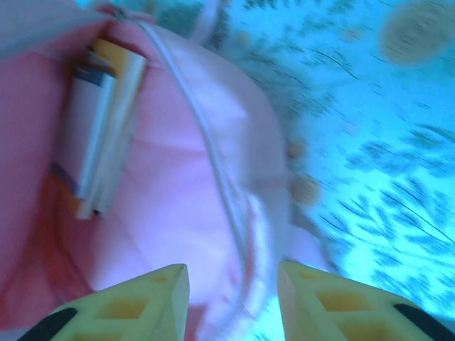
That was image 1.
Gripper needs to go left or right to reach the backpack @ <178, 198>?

left

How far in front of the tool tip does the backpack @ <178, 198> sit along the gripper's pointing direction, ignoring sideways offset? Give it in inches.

6.1 inches

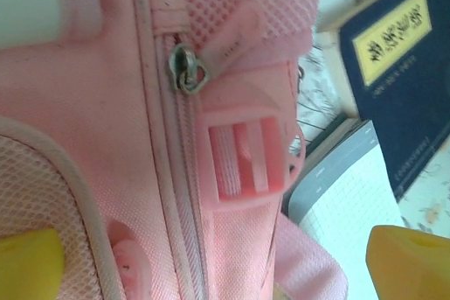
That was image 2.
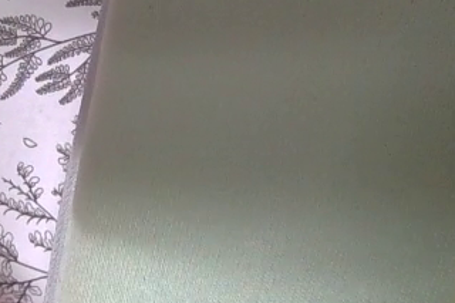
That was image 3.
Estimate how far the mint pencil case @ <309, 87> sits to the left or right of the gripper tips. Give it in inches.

right 0.6 inches

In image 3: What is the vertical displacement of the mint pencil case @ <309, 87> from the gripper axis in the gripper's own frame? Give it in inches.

up 1.3 inches

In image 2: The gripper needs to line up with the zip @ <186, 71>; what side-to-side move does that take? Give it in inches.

left 0.3 inches

